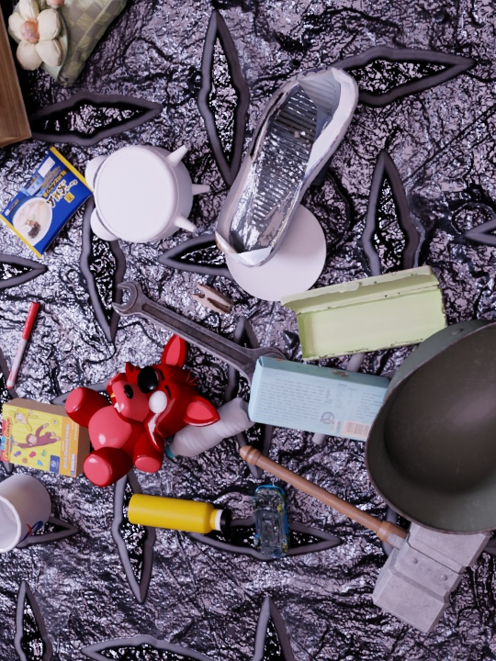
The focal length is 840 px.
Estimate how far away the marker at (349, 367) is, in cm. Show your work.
Edges: (360, 352), (314, 444)
Actual size across the line of sight ≈ 13.4 cm
Size in the image = √((360 - 314)² + (444 - 352)²) = 103 px
Depth = focal length · actual size / size in the image = 840 · 13.4 / 103 = 109.3 cm
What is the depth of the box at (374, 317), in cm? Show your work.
Edges: (298, 330), (442, 300)
Actual size across the line of sight ≈ 18.1 cm
Size in the image = √((442 - 298)² + (330 - 300)²) = 147 px
Depth = focal length · actual size / size in the image = 840 · 18.1 / 147 = 103.4 cm
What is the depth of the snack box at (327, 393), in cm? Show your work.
Edges: (250, 383), (381, 407)
Actual size across the line of sight ≈ 16.8 cm
Size in the image = √((381 - 250)² + (407 - 383)²) = 133 px
Depth = focal length · actual size / size in the image = 840 · 16.8 / 133 = 106.1 cm
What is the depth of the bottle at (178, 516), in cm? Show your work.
Edges: (128, 507), (230, 521)
Actual size across the line of sight ≈ 14.6 cm
Size in the image = √((230 - 128)² + (521 - 507)²) = 103 px
Depth = focal length · actual size / size in the image = 840 · 14.6 / 103 = 119.1 cm
